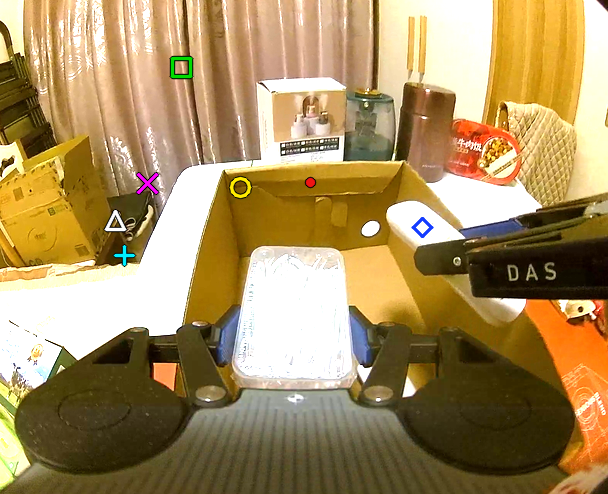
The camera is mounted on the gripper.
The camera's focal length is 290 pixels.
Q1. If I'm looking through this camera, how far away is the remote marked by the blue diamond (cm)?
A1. About 18.1cm from the camera.

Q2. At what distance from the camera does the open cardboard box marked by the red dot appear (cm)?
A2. Looks like 31.6cm.

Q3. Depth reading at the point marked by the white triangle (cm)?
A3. About 104.7cm.

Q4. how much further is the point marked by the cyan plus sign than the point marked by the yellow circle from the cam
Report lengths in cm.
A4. Approximately 81.2cm.

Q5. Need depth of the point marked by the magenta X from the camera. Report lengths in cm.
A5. I'd say 145.8cm.

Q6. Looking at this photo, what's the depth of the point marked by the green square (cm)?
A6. 105.2cm from the camera.

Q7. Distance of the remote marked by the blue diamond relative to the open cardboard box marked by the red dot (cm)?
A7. About 16.4cm, straight-line.

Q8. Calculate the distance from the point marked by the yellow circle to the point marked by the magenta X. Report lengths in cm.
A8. Just about 144.8cm.

